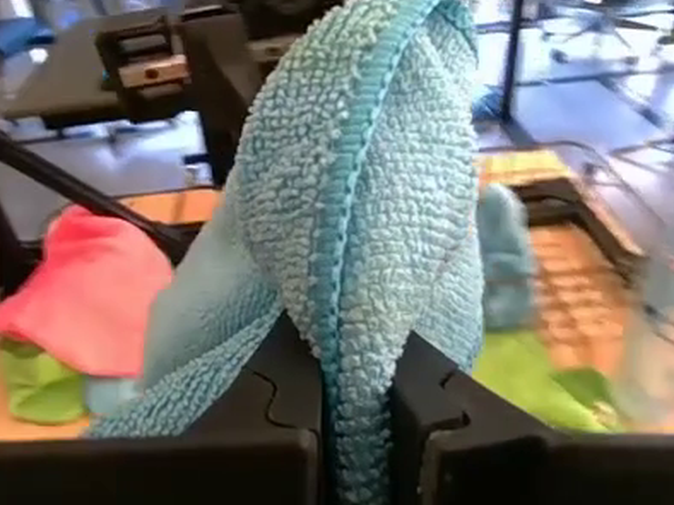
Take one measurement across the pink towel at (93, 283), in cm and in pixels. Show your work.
Real size ≈ 16.7 cm
Endpoints: (58, 359), (122, 223)
Size in pixels = √((122 - 58)² + (359 - 223)²) = 150 px
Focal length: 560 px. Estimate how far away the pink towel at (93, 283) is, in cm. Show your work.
Distance from the camera = focal length · real size / size in pixels = 560 · 16.7 / 150 = 62.3 cm
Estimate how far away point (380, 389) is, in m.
0.072
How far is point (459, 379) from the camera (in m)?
0.072
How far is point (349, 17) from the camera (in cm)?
9.4
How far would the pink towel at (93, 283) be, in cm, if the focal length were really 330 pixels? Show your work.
Distance from the camera = focal length · real size / size in pixels = 330 · 16.7 / 150 = 36.7 cm
